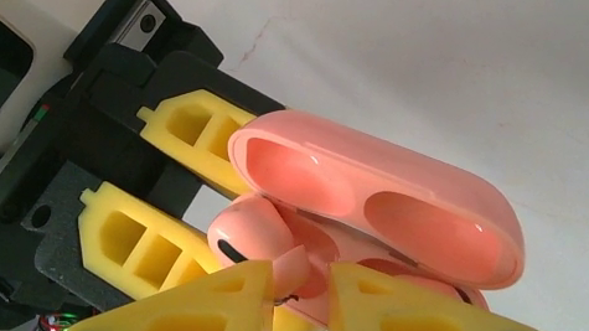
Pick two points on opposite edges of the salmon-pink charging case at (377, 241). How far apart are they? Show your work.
Physical size ≈ 5.3 cm
Endpoints: (251, 195), (503, 287)
Size in pixels = sqrt((503 - 251)^2 + (287 - 195)^2) = 268 px
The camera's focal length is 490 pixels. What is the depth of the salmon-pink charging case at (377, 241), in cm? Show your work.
Depth = focal length * physical size / size in pixels = 490 * 5.3 / 268 = 9.7 cm
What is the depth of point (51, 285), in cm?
13.6
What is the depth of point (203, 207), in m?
0.413
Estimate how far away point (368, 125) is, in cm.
34.6
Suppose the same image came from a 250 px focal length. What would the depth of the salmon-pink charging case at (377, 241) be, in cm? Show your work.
Depth = focal length * physical size / size in pixels = 250 * 5.3 / 268 = 4.9 cm
